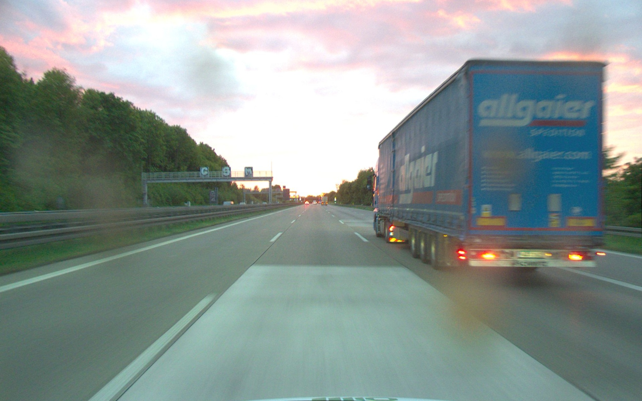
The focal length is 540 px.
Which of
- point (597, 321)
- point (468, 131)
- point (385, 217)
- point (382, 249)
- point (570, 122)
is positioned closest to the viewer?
point (597, 321)

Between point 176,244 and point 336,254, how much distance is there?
6358 mm

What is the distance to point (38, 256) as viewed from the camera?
43.0 feet

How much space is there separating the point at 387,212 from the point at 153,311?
554 inches

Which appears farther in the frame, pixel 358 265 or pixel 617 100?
pixel 358 265

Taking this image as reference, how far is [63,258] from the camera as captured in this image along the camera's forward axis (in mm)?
13585

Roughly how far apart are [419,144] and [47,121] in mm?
77281

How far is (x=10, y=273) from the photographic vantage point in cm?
1084

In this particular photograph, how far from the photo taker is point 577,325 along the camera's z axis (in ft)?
21.9

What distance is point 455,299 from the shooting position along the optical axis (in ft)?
27.5

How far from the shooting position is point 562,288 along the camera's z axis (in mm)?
9489

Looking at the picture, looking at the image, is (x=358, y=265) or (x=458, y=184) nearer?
(x=458, y=184)

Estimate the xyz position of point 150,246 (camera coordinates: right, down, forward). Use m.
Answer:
(-5.75, 1.53, 17.64)

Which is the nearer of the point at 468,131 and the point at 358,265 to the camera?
the point at 468,131

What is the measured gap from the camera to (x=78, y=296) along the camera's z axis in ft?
27.4

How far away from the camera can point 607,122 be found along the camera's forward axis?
8.79m

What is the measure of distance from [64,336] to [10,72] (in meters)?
72.3

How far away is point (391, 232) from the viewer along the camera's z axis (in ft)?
66.7

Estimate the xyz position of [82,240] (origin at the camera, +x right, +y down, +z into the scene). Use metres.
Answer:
(-7.51, 1.27, 16.62)

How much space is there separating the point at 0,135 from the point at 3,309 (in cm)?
7246

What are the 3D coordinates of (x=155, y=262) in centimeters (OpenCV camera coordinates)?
(-410, 151, 1298)

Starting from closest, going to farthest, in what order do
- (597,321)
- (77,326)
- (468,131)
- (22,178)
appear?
(77,326) → (597,321) → (468,131) → (22,178)

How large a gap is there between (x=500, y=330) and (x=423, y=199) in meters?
7.67
